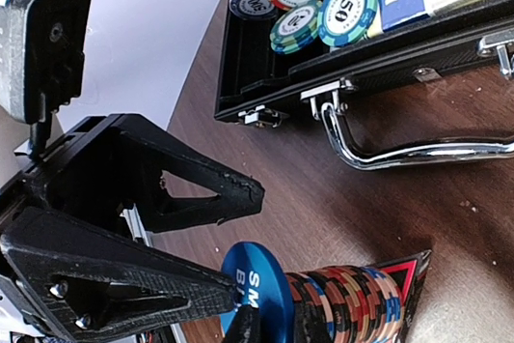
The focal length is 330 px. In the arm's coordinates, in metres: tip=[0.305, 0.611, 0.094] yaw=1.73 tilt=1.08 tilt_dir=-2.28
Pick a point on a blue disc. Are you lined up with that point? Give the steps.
Blue disc: at (263, 289)
Spot straight below the gripper: (328, 307)
Error right in the picture ~ 0.000 m
Error up in the picture ~ 0.010 m
Picture right, in the arm's axes = (cos(yaw), sin(yaw)) = (cos(1.73), sin(1.73)) = (-0.159, 0.987)
Picture up, in the arm's axes = (-sin(yaw), cos(yaw)) = (-0.987, -0.159)
Move = error right * picture right + error up * picture up = 0.000 * (-0.159, 0.987) + 0.010 * (-0.987, -0.159) = (-0.010, -0.002) m
Target = tip + move = (0.305, 0.611) + (-0.010, -0.002) = (0.295, 0.609) m
Distance to move = sqrt((-0.010)**2 + (-0.002)**2) = 0.010 m
Lined up (within 0.02 m)? 0.010 < 0.02, so yes
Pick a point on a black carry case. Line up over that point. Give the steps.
Black carry case: at (508, 28)
Spot straight below the gripper: (328, 307)
Error right in the picture ~ 0.079 m
Error up in the picture ~ 0.086 m
Picture right, in the arm's axes = (cos(yaw), sin(yaw)) = (cos(1.73), sin(1.73)) = (-0.159, 0.987)
Picture up, in the arm's axes = (-sin(yaw), cos(yaw)) = (-0.987, -0.159)
Move = error right * picture right + error up * picture up = 0.079 * (-0.159, 0.987) + 0.086 * (-0.987, -0.159) = (-0.097, 0.064) m
Target = tip + move = (0.305, 0.611) + (-0.097, 0.064) = (0.208, 0.675) m
Distance to move = sqrt((-0.097)**2 + 0.064**2) = 0.116 m
Lined up already (within 0.02 m)? 0.116 >= 0.02, so no
